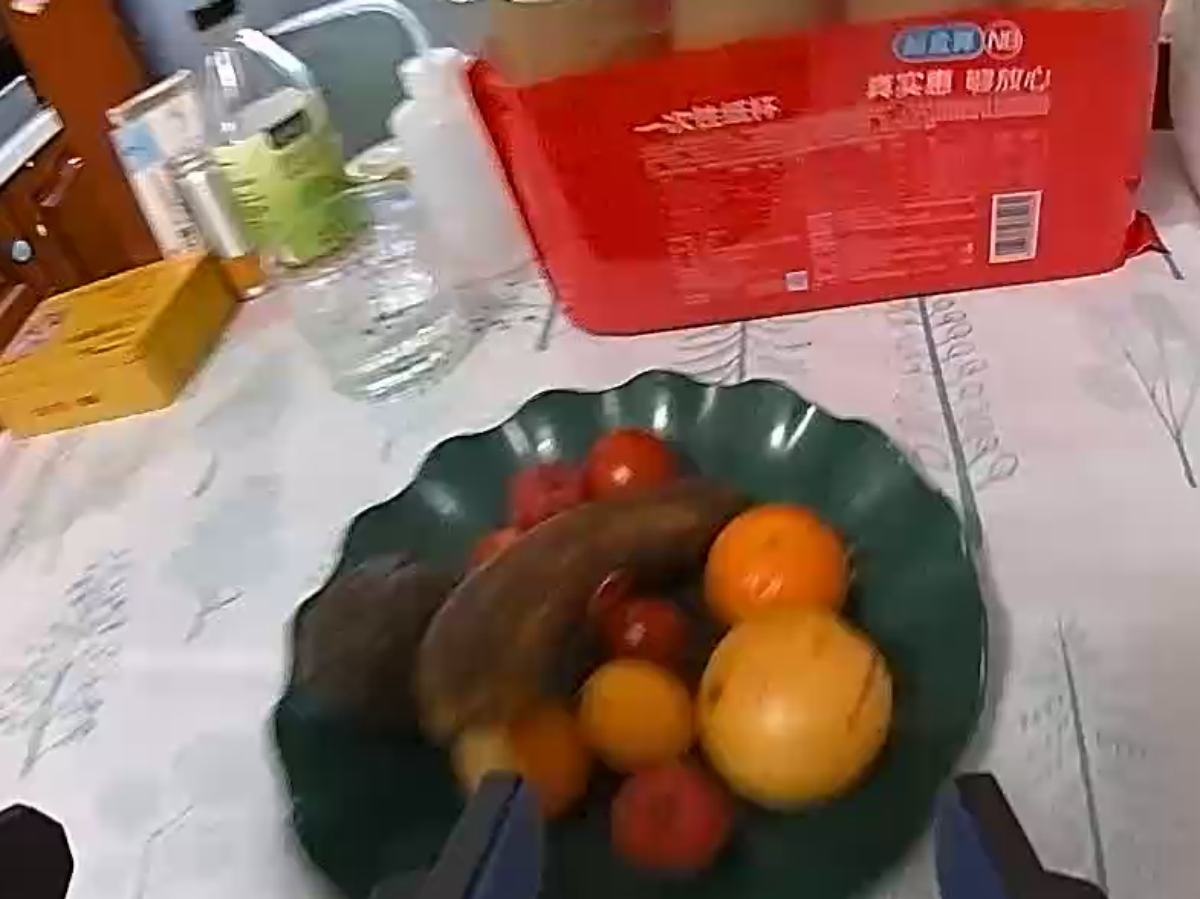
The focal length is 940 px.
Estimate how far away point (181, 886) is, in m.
0.283
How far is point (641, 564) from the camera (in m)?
0.296
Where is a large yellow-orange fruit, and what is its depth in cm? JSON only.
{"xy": [797, 694], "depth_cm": 24.2}
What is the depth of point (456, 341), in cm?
44.3
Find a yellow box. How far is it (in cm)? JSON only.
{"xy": [109, 349], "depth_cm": 45.4}
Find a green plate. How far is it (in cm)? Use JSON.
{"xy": [372, 797], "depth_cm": 28.3}
